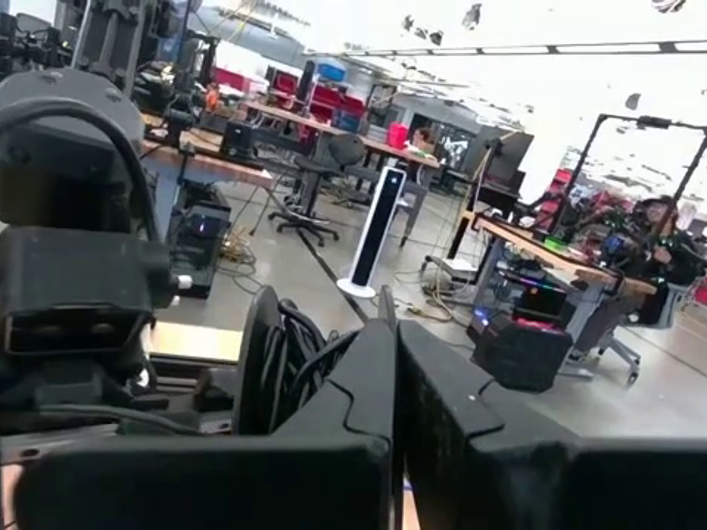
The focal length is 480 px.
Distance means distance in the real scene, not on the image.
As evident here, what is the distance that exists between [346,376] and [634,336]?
17.154 ft

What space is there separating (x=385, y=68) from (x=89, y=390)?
19.130ft

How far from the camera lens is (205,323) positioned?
2.393 meters

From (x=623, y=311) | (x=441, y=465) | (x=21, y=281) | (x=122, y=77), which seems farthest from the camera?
(x=623, y=311)

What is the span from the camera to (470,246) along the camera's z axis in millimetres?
4485

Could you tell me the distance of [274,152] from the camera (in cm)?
419.3

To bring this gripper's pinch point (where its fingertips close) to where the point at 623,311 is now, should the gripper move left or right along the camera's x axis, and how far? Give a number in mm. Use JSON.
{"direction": "right", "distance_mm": 1723}

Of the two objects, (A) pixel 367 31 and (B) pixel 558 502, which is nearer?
(B) pixel 558 502

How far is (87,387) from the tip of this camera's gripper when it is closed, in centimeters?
14.8

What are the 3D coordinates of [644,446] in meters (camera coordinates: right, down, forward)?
(0.021, 0.013, 0.035)

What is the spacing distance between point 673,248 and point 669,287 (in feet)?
0.882

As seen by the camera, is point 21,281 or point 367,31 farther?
point 367,31

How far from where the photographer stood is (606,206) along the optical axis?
3422 mm

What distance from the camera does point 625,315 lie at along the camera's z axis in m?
3.107

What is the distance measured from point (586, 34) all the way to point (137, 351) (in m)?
5.469

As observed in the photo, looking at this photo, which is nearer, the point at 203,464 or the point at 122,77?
the point at 203,464

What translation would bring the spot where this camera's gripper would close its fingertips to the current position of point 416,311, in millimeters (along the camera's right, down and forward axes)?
(441, 316, 3337)

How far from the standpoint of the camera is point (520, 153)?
3.780m

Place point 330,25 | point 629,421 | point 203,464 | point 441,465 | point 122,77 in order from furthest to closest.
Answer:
1. point 330,25
2. point 629,421
3. point 122,77
4. point 441,465
5. point 203,464

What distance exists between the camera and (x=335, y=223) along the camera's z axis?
194.17 inches

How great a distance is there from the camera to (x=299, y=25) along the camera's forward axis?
5.292 meters

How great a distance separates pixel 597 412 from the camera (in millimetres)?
2815

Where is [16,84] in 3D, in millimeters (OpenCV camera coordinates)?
(-150, -81, 207)

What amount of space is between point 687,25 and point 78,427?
5093 millimetres

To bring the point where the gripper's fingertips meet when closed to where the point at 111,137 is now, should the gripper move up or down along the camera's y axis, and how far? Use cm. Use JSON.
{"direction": "up", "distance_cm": 7.3}

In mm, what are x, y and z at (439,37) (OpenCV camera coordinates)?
(972, -2574, 5349)

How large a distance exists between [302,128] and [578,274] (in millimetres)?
2672
